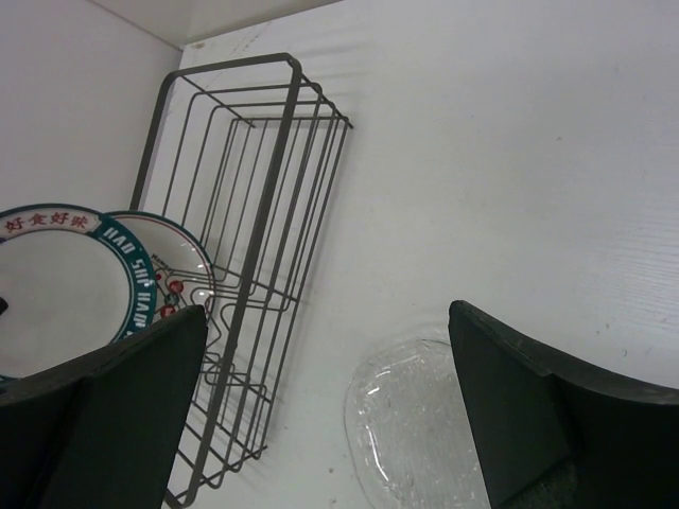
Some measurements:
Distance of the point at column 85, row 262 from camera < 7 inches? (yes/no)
no
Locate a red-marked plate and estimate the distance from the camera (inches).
column 170, row 265, 19 inches
